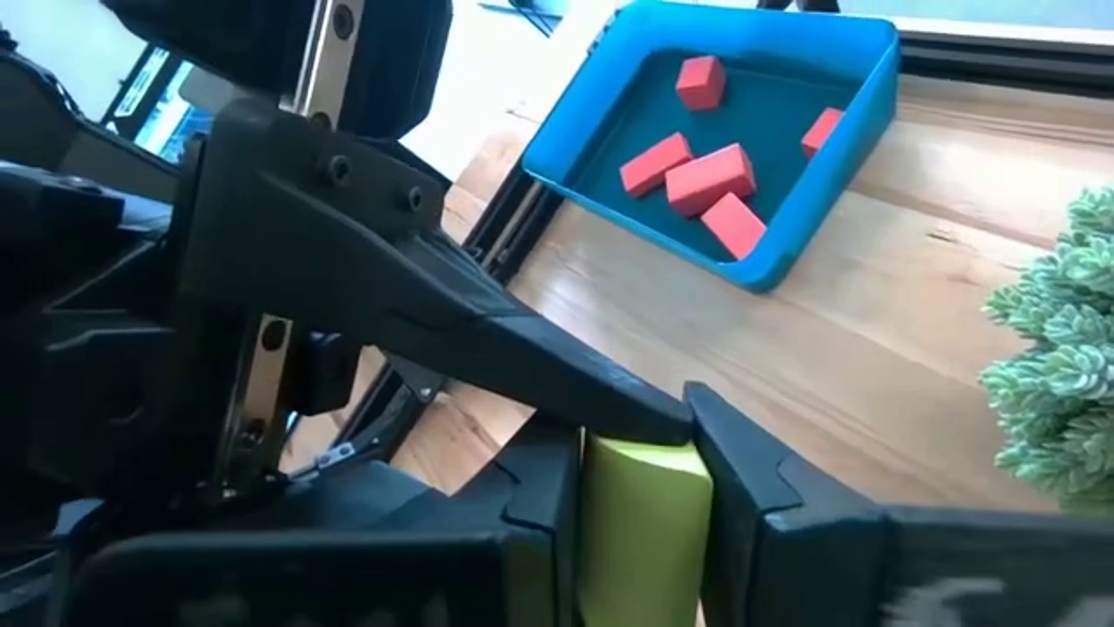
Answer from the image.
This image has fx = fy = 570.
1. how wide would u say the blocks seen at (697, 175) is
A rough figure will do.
4cm.
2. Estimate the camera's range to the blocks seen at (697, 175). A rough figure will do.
43cm.
